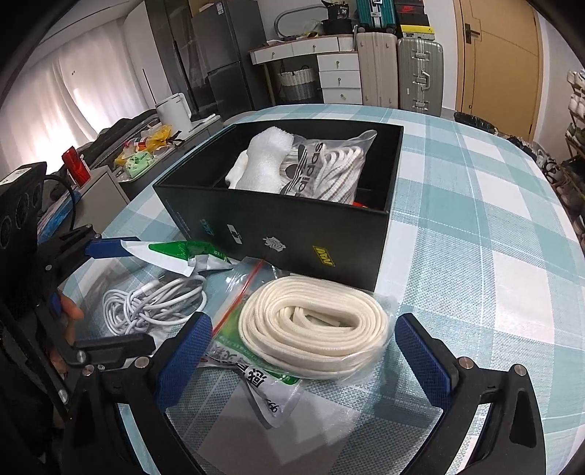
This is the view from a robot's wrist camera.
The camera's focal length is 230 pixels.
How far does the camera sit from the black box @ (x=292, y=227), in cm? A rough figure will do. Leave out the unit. 12
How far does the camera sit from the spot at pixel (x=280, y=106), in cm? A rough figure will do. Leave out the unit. 50
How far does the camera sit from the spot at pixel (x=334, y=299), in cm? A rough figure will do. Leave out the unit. 12
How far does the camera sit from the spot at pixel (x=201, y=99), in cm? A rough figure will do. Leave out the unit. 205
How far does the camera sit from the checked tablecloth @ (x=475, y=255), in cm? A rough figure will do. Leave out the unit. 14
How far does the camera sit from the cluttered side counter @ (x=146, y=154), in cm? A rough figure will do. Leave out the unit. 67
